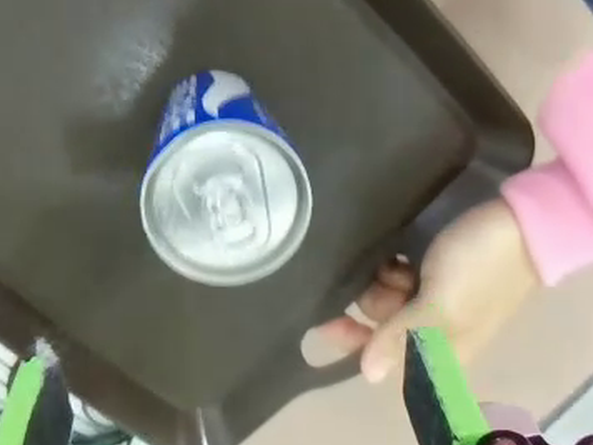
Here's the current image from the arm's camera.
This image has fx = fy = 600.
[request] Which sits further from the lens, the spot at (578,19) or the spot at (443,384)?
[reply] The spot at (578,19)
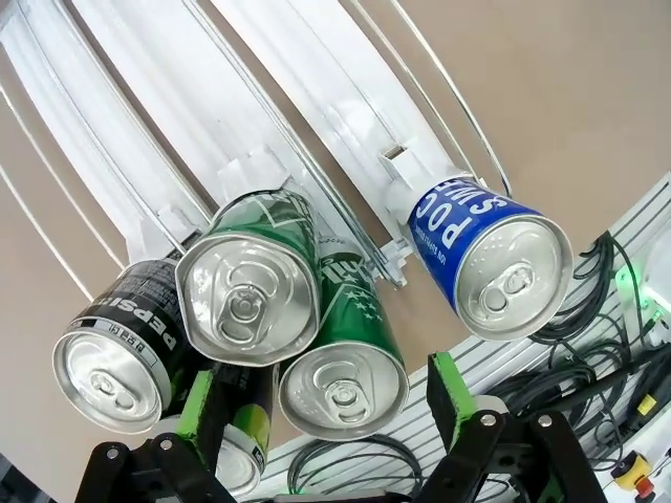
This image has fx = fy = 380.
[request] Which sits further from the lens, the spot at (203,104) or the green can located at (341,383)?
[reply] The spot at (203,104)
